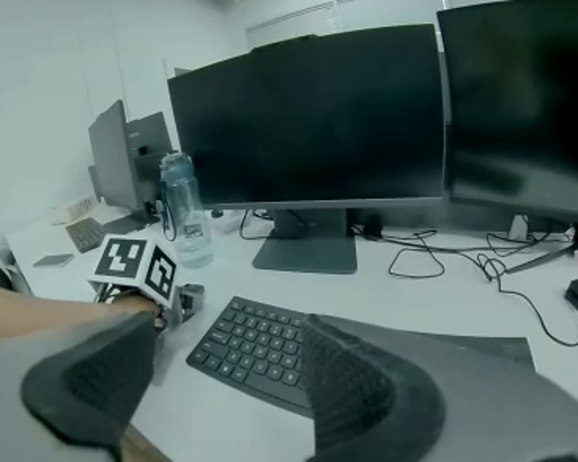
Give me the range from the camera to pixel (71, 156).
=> Estimated at 1089mm.
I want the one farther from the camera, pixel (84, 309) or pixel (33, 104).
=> Pixel (33, 104) is deeper.
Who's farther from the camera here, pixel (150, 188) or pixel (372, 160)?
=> Pixel (150, 188) sits farther back.
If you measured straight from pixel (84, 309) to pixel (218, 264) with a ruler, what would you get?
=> Close to 354mm.
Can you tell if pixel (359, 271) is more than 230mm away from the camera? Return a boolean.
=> True
